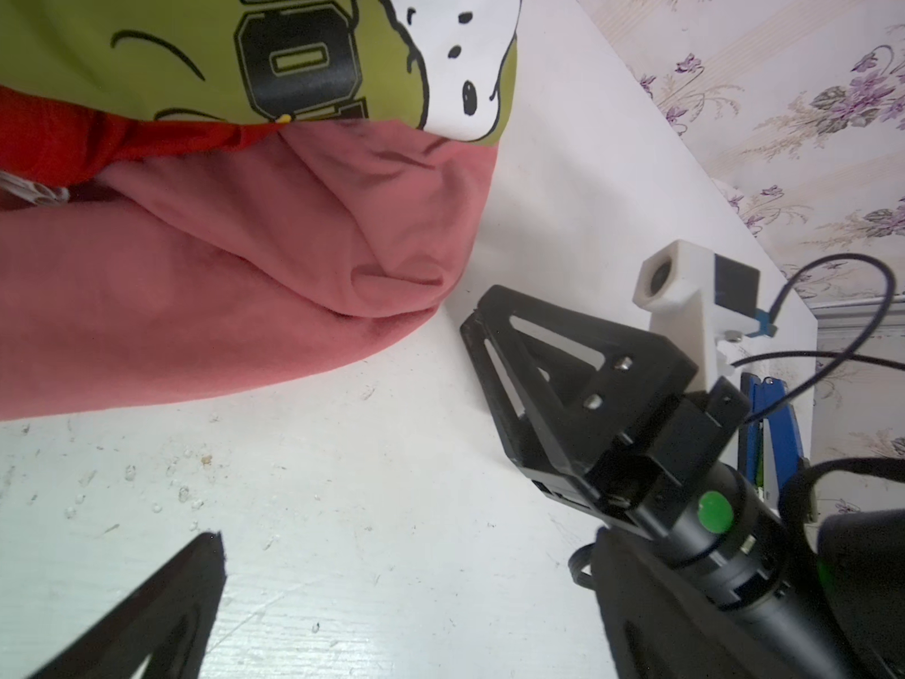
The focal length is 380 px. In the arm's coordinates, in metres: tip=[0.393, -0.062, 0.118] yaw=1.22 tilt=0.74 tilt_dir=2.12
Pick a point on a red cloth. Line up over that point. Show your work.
Red cloth: at (47, 140)
Going straight down, the gripper lands at: (298, 462)
Offset right in the image: about -0.090 m
Offset up in the image: about 0.109 m
Image right, in the arm's axes = (cos(yaw), sin(yaw)) = (cos(1.22), sin(1.22)) = (0.344, 0.939)
Image up, in the arm's axes = (-sin(yaw), cos(yaw)) = (-0.939, 0.344)
Move = offset right * image right + offset up * image up = -0.090 * (0.344, 0.939) + 0.109 * (-0.939, 0.344) = (-0.133, -0.047) m
New position = tip + move = (0.393, -0.062) + (-0.133, -0.047) = (0.260, -0.109) m
Length of the move = sqrt((-0.133)^2 + (-0.047)^2) = 0.141 m
Already lined up (within 0.02 m)? 0.141 >= 0.02, so no
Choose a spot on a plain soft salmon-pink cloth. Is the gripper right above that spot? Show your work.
Plain soft salmon-pink cloth: at (216, 272)
Going straight down, the gripper lands at: (298, 462)
Offset right in the image: about -0.040 m
Offset up in the image: about 0.081 m
Image right, in the arm's axes = (cos(yaw), sin(yaw)) = (cos(1.22), sin(1.22)) = (0.344, 0.939)
Image up, in the arm's axes = (-sin(yaw), cos(yaw)) = (-0.939, 0.344)
Move = offset right * image right + offset up * image up = -0.040 * (0.344, 0.939) + 0.081 * (-0.939, 0.344) = (-0.090, -0.010) m
New position = tip + move = (0.393, -0.062) + (-0.090, -0.010) = (0.303, -0.072) m
Length of the move = sqrt((-0.090)^2 + (-0.010)^2) = 0.091 m
Lined up (within 0.02 m)? 0.091 >= 0.02, so no
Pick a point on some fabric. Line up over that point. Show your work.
Fabric: at (246, 62)
Going straight down, the gripper lands at: (298, 462)
Offset right in the image: about -0.037 m
Offset up in the image: about 0.136 m
Image right, in the arm's axes = (cos(yaw), sin(yaw)) = (cos(1.22), sin(1.22)) = (0.344, 0.939)
Image up, in the arm's axes = (-sin(yaw), cos(yaw)) = (-0.939, 0.344)
Move = offset right * image right + offset up * image up = -0.037 * (0.344, 0.939) + 0.136 * (-0.939, 0.344) = (-0.140, 0.012) m
New position = tip + move = (0.393, -0.062) + (-0.140, 0.012) = (0.253, -0.050) m
Length of the move = sqrt((-0.140)^2 + 0.012^2) = 0.141 m
Already lined up (within 0.02 m)? 0.141 >= 0.02, so no
